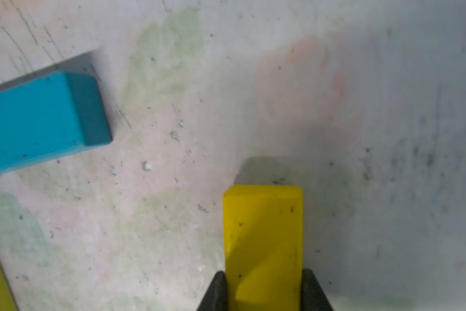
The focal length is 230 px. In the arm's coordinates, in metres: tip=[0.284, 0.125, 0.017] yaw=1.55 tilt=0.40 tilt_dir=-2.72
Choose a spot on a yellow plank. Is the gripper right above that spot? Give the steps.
Yellow plank: pixel (262, 238)
Where the gripper would land: (259, 279)
Gap right in the image: about 0.004 m
Gap up in the image: about 0.023 m
Image right, in the arm's axes = (cos(yaw), sin(yaw)) = (cos(1.55), sin(1.55)) = (0.021, 1.000)
Image up, in the arm's axes = (-sin(yaw), cos(yaw)) = (-1.000, 0.021)
Move = gap right * image right + gap up * image up = 0.004 * (0.021, 1.000) + 0.023 * (-1.000, 0.021) = (-0.023, 0.004) m
Target = tip + move = (0.284, 0.125) + (-0.023, 0.004) = (0.261, 0.129) m
Length of the move = sqrt((-0.023)^2 + 0.004^2) = 0.023 m
Lined up (within 0.02 m)? 0.023 >= 0.02, so no
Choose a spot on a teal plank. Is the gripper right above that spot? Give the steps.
Teal plank: pixel (14, 126)
Where the gripper would land: (259, 279)
Gap right in the image: about -0.104 m
Gap up in the image: about 0.060 m
Image right, in the arm's axes = (cos(yaw), sin(yaw)) = (cos(1.55), sin(1.55)) = (0.021, 1.000)
Image up, in the arm's axes = (-sin(yaw), cos(yaw)) = (-1.000, 0.021)
Move = gap right * image right + gap up * image up = -0.104 * (0.021, 1.000) + 0.060 * (-1.000, 0.021) = (-0.062, -0.103) m
Target = tip + move = (0.284, 0.125) + (-0.062, -0.103) = (0.222, 0.022) m
Length of the move = sqrt((-0.062)^2 + (-0.103)^2) = 0.120 m
Lined up (within 0.02 m)? 0.120 >= 0.02, so no
